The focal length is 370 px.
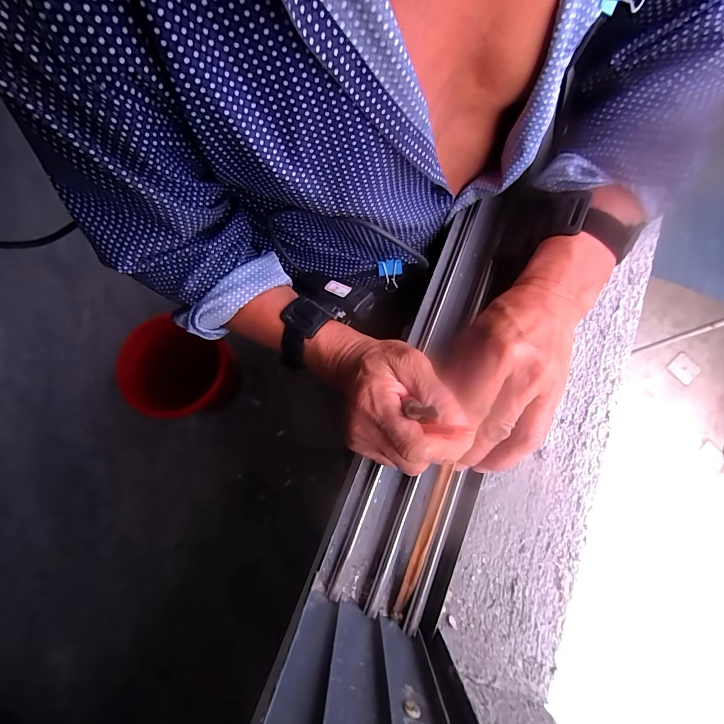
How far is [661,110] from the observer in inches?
10.12

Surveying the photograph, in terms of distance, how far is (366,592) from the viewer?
0.999ft

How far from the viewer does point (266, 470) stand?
1.296 metres

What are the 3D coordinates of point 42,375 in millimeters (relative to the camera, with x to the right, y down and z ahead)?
(-1282, 53, 1471)

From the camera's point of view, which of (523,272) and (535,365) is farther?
(523,272)

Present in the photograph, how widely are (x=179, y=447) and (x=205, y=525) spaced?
0.281 m

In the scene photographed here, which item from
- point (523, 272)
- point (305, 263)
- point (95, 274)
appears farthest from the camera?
point (95, 274)

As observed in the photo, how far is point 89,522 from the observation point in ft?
4.167

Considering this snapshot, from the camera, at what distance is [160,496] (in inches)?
49.87

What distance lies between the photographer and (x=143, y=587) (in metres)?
1.232

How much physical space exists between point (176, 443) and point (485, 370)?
130.8 cm

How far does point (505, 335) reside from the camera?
24.6 cm

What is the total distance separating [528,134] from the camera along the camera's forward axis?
0.269 m

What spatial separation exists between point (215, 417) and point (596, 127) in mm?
1302

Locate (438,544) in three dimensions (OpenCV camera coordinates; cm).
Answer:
(6.3, 14.9, 30.1)

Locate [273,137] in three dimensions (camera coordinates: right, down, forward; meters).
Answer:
(-0.051, -0.129, 0.212)

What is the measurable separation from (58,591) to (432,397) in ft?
5.188

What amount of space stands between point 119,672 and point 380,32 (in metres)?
1.634

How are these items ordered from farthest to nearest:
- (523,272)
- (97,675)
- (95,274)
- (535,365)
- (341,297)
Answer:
(95,274)
(97,675)
(341,297)
(523,272)
(535,365)

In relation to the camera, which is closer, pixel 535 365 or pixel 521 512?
pixel 535 365

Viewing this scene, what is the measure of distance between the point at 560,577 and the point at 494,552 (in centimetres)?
5.8

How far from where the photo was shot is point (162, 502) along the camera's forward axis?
4.154 ft

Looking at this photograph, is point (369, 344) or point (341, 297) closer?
point (369, 344)
